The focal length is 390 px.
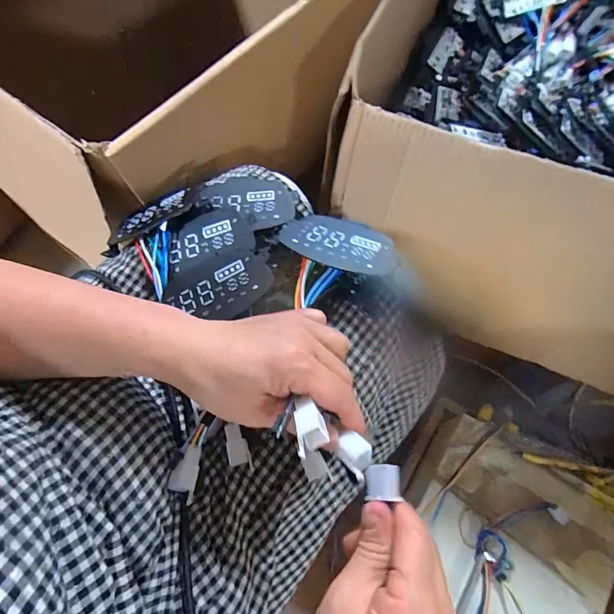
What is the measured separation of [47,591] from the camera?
0.560ft

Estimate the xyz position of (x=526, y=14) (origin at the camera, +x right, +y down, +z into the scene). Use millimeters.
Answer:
(338, -450, 610)

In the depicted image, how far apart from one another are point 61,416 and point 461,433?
0.45m

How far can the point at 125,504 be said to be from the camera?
255 millimetres

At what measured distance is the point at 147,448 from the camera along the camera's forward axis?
27.1 centimetres

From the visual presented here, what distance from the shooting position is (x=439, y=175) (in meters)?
0.39

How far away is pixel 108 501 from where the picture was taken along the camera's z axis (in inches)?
9.95

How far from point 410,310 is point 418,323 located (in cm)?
1.6

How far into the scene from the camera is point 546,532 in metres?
0.46

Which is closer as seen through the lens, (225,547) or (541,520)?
(225,547)

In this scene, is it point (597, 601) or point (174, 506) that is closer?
point (174, 506)

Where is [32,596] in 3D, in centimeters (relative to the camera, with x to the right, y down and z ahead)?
(-11.5, 12.1, 16.2)

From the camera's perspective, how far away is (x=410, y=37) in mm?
671

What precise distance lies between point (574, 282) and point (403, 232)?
183 millimetres

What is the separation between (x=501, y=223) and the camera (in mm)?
401

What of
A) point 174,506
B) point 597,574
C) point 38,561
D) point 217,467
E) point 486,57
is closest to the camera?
point 38,561

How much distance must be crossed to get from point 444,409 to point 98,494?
51.9cm

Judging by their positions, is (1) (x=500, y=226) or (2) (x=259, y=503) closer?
(2) (x=259, y=503)

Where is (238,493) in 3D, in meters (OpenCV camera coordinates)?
(-0.053, 0.144, 0.299)

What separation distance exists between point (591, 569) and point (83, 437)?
0.55 m

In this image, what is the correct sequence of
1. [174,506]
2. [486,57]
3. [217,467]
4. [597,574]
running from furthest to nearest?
[486,57], [597,574], [217,467], [174,506]

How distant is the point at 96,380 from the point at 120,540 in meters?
0.11

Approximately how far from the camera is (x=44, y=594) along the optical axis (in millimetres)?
168
